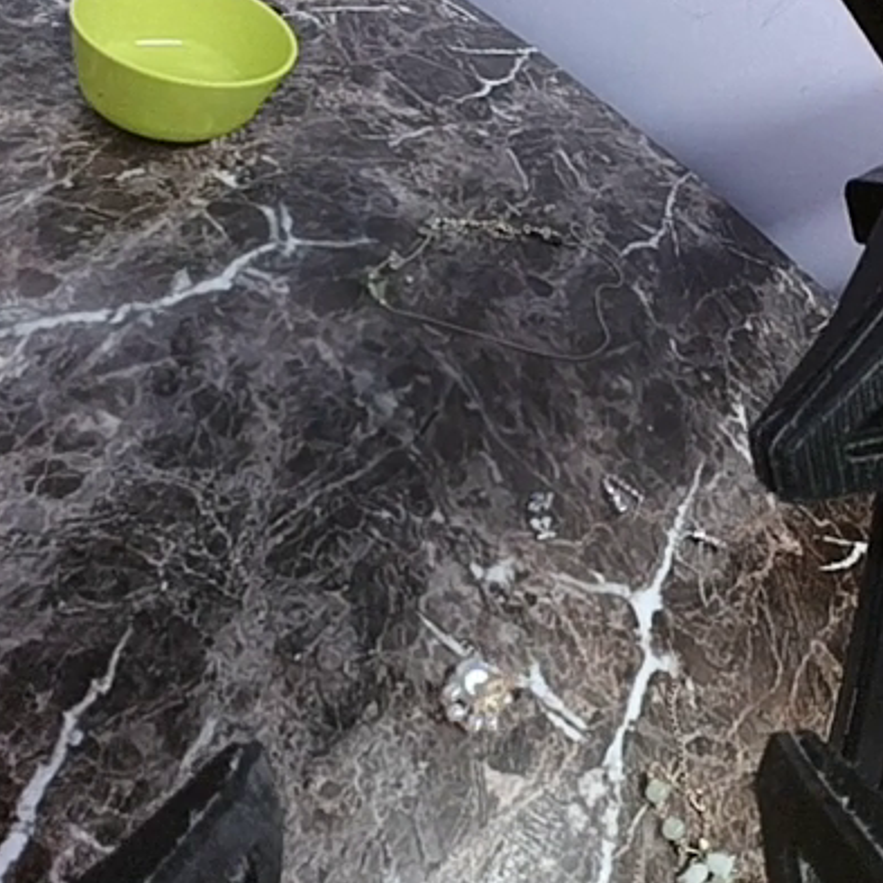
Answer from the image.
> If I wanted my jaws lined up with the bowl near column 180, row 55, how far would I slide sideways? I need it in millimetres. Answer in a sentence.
To be in line with the bowl near column 180, row 55, the fingertips should slide 174 millimetres to the left.
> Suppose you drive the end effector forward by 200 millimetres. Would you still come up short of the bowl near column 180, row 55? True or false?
true
